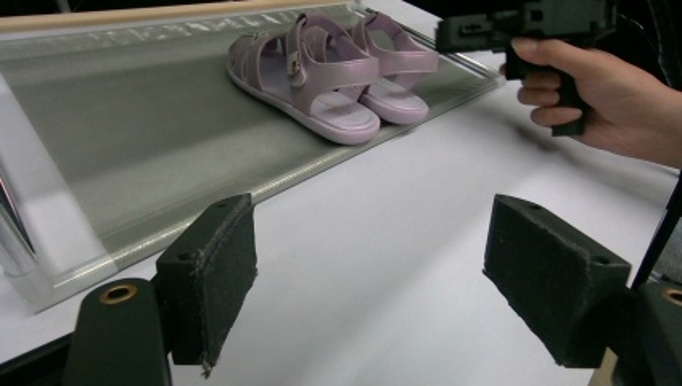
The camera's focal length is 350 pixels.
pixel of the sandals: x=322, y=73
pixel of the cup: no cup in this image
